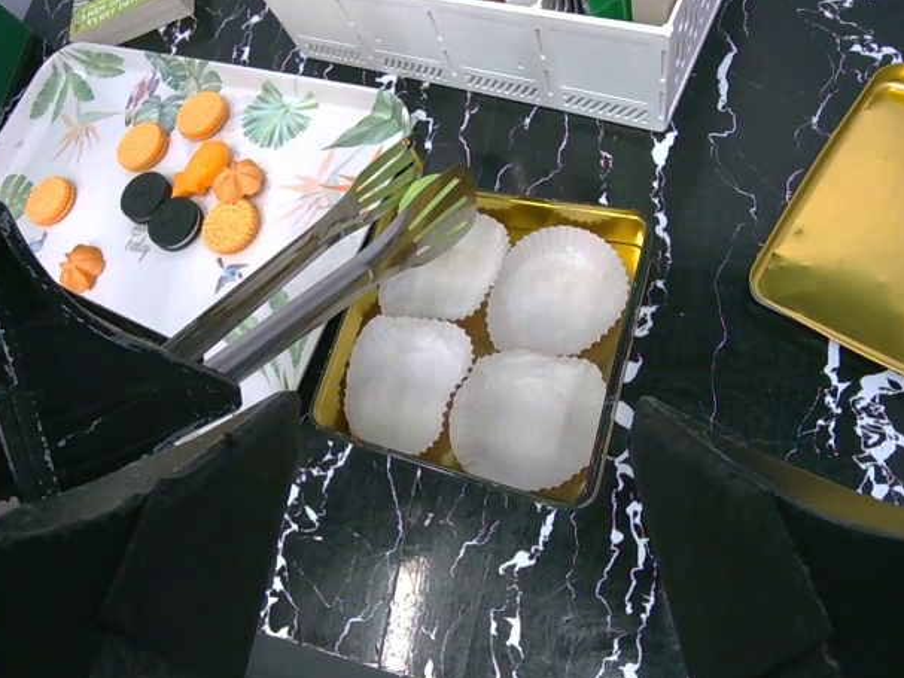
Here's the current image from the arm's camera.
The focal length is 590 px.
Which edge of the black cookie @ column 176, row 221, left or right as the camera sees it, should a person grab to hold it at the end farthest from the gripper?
left

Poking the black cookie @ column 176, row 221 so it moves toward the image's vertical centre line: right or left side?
left

